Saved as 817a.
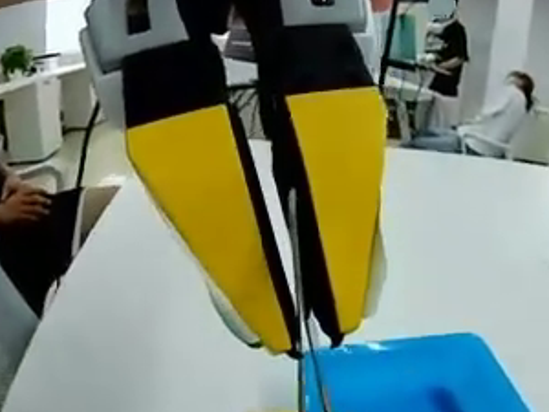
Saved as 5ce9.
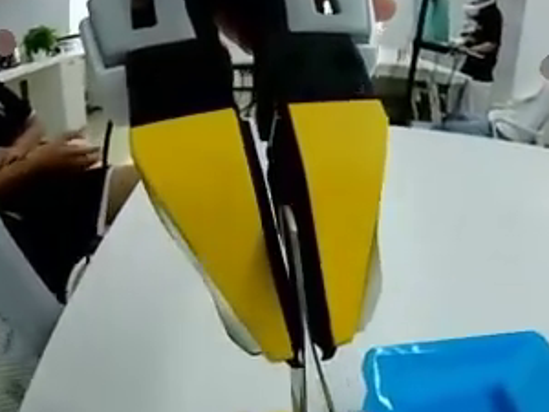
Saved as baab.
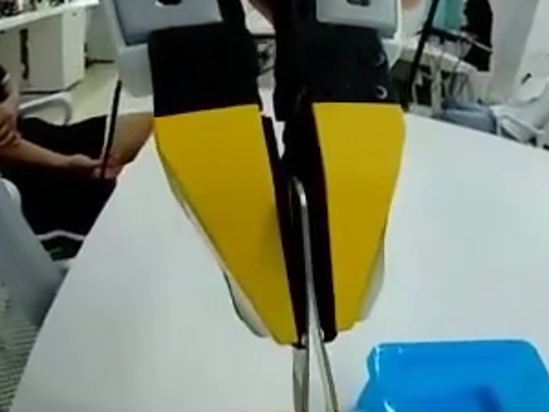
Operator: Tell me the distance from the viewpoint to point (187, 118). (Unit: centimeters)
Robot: 7.2cm
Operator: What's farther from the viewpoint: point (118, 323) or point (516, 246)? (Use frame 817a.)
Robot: Point (516, 246)
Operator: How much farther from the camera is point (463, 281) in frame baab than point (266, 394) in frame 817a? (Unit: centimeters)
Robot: 9.2cm
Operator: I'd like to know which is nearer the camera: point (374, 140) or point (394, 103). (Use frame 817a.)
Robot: Point (374, 140)
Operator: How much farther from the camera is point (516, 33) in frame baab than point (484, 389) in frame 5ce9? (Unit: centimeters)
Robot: 335.8cm
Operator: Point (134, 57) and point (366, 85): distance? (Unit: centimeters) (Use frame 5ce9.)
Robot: 5.1cm
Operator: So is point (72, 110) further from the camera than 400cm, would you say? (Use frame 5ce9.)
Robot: No
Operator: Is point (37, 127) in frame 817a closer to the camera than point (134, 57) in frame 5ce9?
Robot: No
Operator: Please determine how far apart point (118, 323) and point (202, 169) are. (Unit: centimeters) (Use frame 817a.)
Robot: 27.7cm
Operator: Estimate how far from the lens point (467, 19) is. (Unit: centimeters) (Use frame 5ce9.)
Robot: 165.1cm
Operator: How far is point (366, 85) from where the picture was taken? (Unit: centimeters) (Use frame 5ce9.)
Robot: 8.0cm
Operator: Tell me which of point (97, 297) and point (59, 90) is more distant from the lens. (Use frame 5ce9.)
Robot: Point (59, 90)
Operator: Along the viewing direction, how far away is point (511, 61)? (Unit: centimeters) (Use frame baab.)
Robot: 372.7cm
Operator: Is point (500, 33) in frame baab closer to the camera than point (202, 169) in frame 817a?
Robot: No
